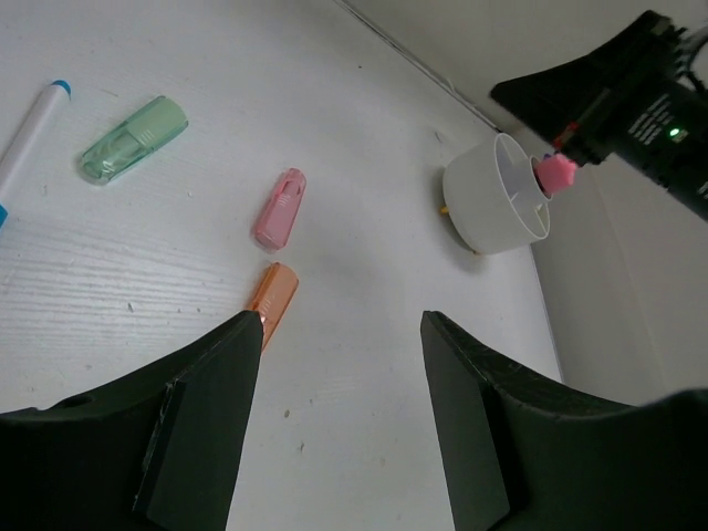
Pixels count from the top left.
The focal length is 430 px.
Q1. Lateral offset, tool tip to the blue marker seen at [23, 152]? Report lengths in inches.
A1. Left by 7.0 inches.

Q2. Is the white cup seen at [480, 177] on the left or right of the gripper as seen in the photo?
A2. Right.

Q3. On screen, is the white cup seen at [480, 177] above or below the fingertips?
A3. Above.

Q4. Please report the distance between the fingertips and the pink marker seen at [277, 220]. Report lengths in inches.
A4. Approximately 8.4 inches.

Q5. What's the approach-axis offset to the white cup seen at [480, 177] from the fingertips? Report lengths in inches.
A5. Approximately 13.3 inches.

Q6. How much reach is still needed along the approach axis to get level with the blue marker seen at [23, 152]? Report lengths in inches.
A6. Approximately 4.7 inches.

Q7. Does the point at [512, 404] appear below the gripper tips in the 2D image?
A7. Yes.

